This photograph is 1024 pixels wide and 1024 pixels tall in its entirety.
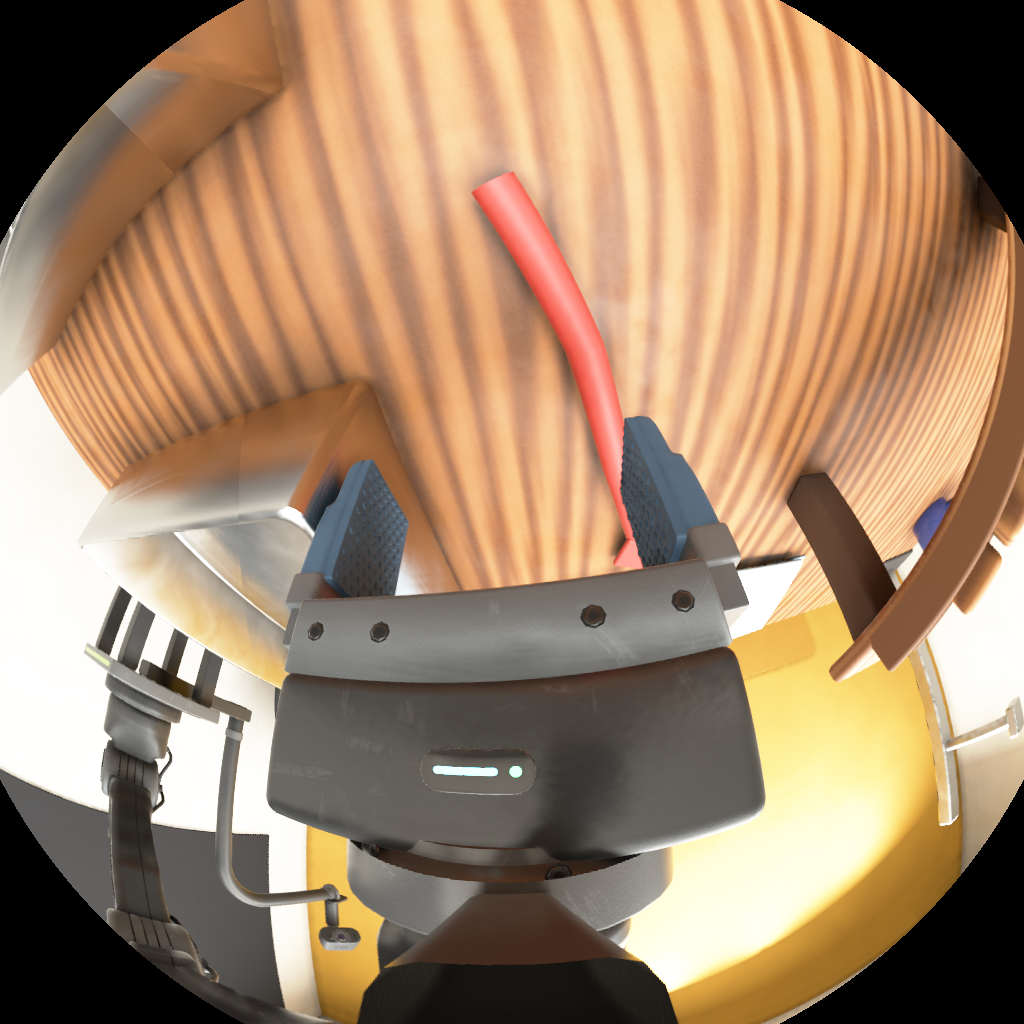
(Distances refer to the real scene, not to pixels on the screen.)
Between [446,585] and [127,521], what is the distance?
231 mm

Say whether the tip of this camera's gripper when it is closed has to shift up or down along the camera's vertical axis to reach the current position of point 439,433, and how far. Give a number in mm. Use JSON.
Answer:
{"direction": "up", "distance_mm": 29}

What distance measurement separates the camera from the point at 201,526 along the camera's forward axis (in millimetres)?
99

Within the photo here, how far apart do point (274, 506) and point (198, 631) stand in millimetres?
310

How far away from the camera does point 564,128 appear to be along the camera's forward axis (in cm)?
7.2

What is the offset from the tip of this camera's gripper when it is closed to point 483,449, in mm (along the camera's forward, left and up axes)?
(62, 12, 21)

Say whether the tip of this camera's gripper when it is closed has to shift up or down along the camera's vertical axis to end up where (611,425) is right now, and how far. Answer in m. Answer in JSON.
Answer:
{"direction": "up", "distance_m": 0.028}

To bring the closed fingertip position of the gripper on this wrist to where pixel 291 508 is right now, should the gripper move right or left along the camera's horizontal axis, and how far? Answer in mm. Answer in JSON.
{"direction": "left", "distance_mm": 67}

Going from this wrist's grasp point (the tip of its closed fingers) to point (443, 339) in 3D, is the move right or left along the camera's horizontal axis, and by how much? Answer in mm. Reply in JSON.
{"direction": "left", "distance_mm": 28}

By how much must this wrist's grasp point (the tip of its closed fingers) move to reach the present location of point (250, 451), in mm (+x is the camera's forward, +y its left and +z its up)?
(-7, 113, 13)

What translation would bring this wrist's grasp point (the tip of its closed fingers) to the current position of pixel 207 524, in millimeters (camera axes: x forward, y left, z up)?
(-32, 114, -19)

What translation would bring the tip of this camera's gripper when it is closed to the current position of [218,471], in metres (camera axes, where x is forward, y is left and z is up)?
(-0.012, 0.130, 0.004)

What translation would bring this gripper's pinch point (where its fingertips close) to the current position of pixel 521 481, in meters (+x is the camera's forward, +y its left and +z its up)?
(0.081, -0.009, 0.005)

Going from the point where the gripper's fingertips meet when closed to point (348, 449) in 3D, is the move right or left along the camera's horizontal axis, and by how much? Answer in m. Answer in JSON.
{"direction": "left", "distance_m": 0.063}

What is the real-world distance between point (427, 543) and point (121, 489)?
0.832 ft

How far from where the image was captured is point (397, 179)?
8.6 centimetres

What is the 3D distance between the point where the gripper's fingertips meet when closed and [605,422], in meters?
0.06

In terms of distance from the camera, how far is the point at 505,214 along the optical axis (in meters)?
0.09

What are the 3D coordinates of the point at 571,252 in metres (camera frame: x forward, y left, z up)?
(0.114, -0.024, 0.107)

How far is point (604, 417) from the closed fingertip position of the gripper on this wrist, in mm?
63
